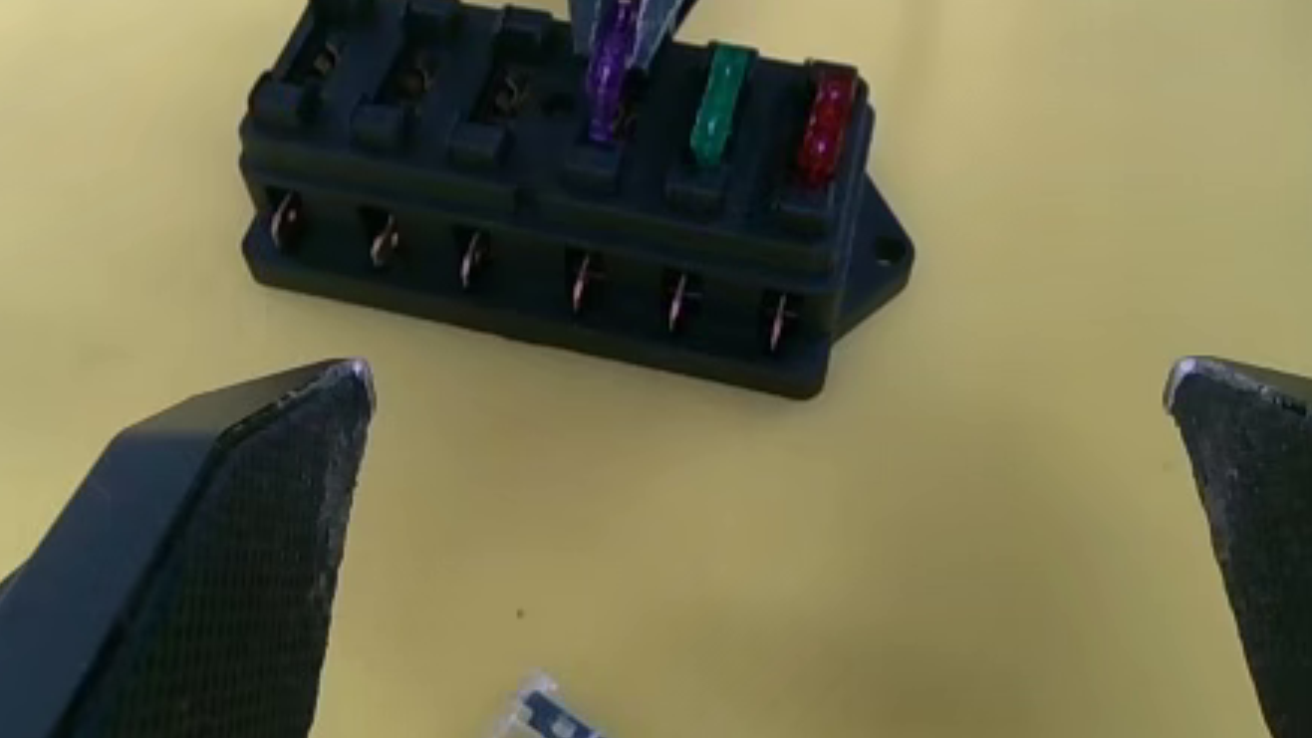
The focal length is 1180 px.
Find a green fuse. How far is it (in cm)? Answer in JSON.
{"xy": [730, 61], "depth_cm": 17.2}
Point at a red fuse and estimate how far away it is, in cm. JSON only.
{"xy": [829, 115], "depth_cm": 16.8}
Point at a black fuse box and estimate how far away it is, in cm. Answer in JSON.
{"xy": [425, 171], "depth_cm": 17.3}
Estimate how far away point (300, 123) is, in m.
0.18
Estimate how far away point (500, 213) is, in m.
0.17
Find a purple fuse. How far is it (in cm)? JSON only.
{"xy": [617, 40], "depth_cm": 17.4}
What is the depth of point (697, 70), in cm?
17.9
